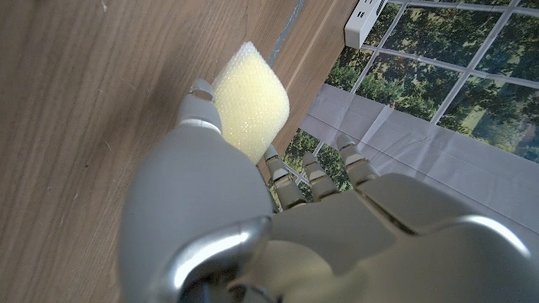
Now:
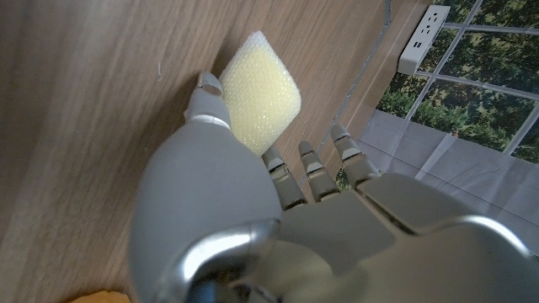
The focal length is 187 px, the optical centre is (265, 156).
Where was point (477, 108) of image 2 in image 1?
[412, 81]
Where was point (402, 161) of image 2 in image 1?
[345, 133]
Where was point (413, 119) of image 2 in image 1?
[357, 93]
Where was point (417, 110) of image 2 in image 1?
[361, 84]
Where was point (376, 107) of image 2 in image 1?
[326, 81]
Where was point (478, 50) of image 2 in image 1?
[417, 24]
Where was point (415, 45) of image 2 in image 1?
[359, 14]
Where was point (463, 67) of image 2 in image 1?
[403, 41]
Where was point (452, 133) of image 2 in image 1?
[390, 105]
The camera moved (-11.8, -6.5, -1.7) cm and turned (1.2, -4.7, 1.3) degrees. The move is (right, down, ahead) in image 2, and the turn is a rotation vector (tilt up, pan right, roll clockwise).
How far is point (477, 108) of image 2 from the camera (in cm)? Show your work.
Same point in image 1: (412, 81)
Lens distortion: small, but non-square pixels can throw off triangulation
Depth ≈ 45.8 cm
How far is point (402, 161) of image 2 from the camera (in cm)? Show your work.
Same point in image 1: (345, 133)
Lens distortion: small
Corrected for the turn = (345, 133) rotated by (-1.2, 4.7, -1.3) degrees = (363, 134)
Parallax in x = 363 − 402 = -39 px
Pixels from centre = 363 − 265 = 98 px
Depth = (focal length × move right − pixels from centre × move ahead) / parallax = (187 × (-11.8) − 98 × (-1.7)) / (-39) = (-2206.6 − (-166.6)) / (-39) = -2040 / (-39) = 52.3 cm
